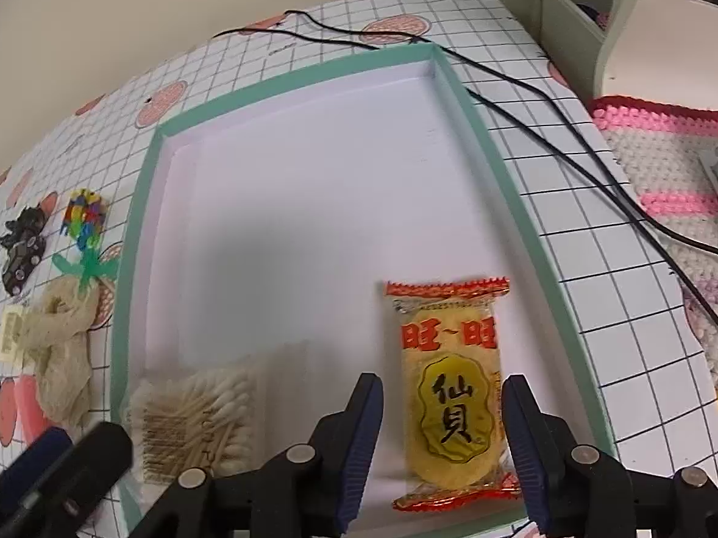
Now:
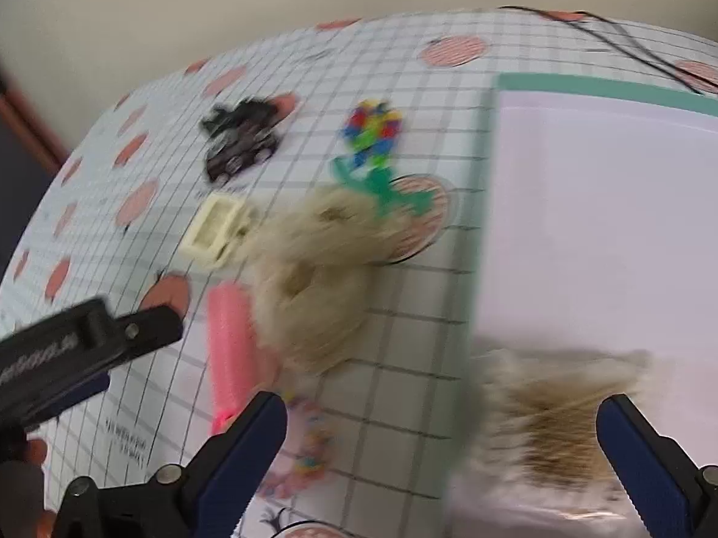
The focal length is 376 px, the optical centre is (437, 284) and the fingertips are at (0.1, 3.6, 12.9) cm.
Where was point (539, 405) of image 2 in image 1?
[152, 419]
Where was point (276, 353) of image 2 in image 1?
[49, 420]
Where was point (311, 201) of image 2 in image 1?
[44, 298]
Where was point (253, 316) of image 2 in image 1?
[36, 397]
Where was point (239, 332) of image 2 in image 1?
[33, 412]
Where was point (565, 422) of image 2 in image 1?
[168, 430]
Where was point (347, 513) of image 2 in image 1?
[117, 528]
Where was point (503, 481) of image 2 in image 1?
[141, 483]
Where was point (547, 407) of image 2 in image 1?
[155, 420]
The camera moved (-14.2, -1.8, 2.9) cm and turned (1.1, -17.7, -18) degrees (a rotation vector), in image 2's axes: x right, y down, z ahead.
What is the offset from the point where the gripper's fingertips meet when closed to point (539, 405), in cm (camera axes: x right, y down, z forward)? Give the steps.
In image 1: (152, 419)
Lens distortion: too large to triangulate
Estimated depth ~ 13.6 cm
Right of the camera ~ 3.9 cm
Down from the camera ~ 4.7 cm
From the fingertips = (right, down, depth) - fingertips = (3.9, 4.7, 13.6) - (0.1, 3.6, 12.9) = (3.8, 1.1, 0.7) cm
Would closing now pinch that exact spot? maybe
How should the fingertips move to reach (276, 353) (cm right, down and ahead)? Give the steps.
In image 1: (49, 420)
Lens distortion: too large to triangulate
Estimated depth ~ 18.3 cm
Right of the camera ~ -8.5 cm
Down from the camera ~ 3.6 cm
From the fingertips = (right, down, depth) - fingertips = (-8.5, 3.6, 18.3) - (0.1, 3.6, 12.9) = (-8.6, 0.0, 5.4) cm
Would closing now pinch that exact spot? no
